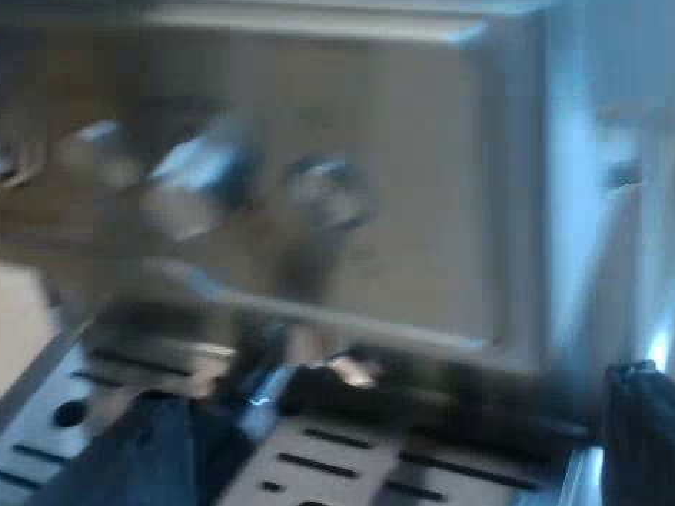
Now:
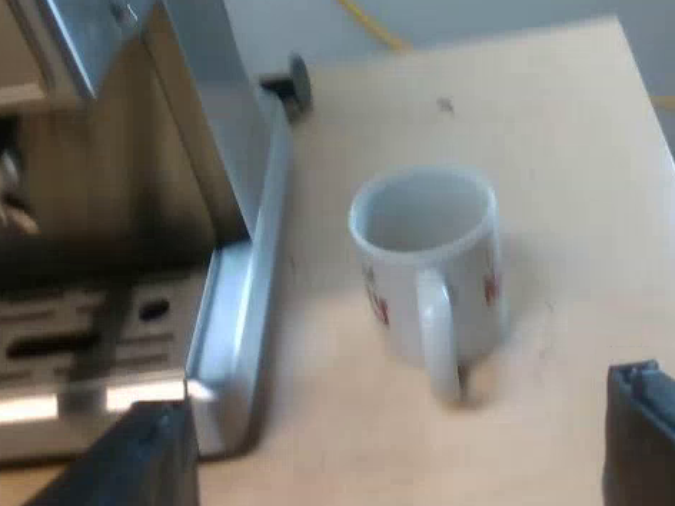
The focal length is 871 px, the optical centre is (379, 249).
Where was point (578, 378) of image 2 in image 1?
out of view
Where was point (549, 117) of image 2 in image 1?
out of view
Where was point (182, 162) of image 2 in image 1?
[581, 340]
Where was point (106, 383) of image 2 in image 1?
out of view
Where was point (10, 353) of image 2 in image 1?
out of view
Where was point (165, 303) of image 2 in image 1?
out of view
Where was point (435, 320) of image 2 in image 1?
out of view
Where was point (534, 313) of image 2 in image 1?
out of view
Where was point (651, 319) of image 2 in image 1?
out of view
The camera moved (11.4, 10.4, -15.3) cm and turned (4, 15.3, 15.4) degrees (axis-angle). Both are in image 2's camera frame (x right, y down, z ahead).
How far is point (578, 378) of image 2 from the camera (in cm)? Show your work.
In image 1: out of view, so can't triangulate
Depth by eye ≈ 49.1 cm
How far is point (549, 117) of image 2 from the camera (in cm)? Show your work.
In image 1: out of view, so can't triangulate
Depth by eye ≈ 69.0 cm
